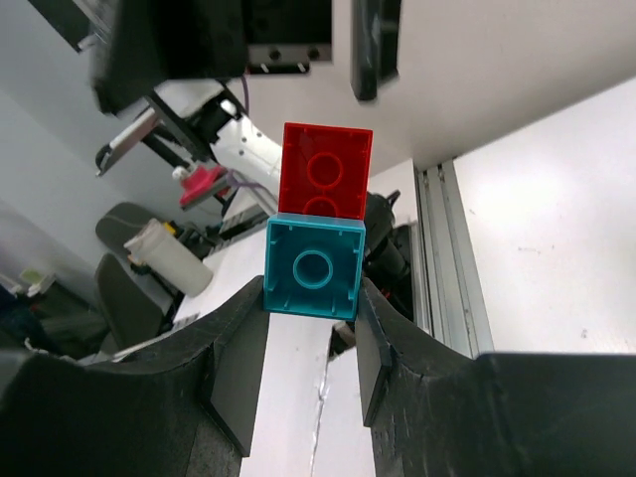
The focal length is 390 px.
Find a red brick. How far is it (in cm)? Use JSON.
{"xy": [325, 172], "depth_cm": 14.1}
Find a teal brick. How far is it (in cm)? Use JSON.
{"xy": [313, 269], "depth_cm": 13.4}
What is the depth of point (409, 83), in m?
0.673
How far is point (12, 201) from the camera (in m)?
2.239
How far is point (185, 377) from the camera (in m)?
0.064
